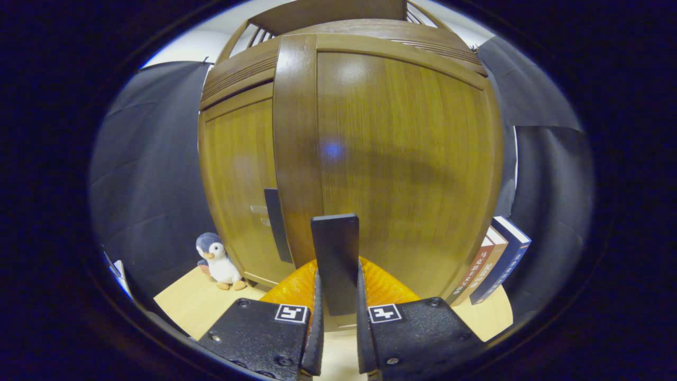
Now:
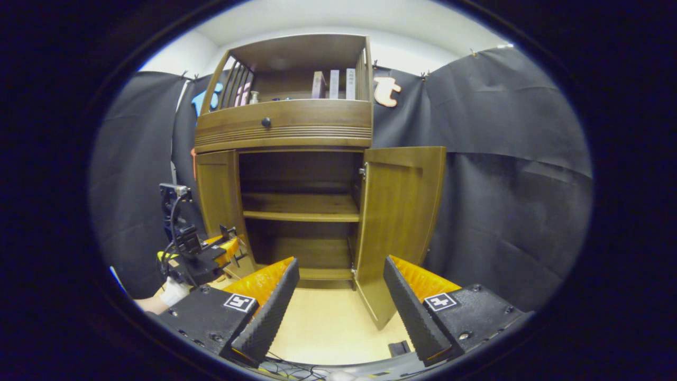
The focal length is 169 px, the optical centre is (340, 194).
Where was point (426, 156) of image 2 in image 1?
moved
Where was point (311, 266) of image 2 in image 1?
hidden
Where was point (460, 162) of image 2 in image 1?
[546, 137]
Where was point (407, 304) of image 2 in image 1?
on the gripper
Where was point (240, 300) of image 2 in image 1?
on the gripper
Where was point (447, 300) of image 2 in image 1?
on the gripper
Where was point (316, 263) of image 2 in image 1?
hidden
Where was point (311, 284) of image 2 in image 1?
hidden
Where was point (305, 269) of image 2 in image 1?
hidden
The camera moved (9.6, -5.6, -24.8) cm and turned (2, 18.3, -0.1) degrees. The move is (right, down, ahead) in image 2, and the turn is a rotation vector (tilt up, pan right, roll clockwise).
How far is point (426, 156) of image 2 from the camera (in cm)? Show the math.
In image 1: it moved, so can't triangulate
Estimated depth ≈ 18.2 cm
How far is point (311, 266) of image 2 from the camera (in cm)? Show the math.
In image 1: hidden, so can't triangulate
Estimated depth ≈ 63.8 cm
